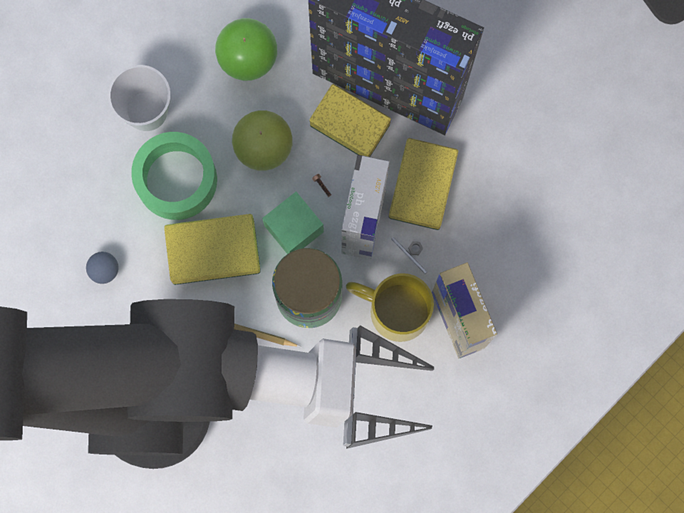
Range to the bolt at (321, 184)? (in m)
1.98m
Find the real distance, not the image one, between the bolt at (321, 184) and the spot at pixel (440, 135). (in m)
0.17m
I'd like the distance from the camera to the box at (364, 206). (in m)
1.81m
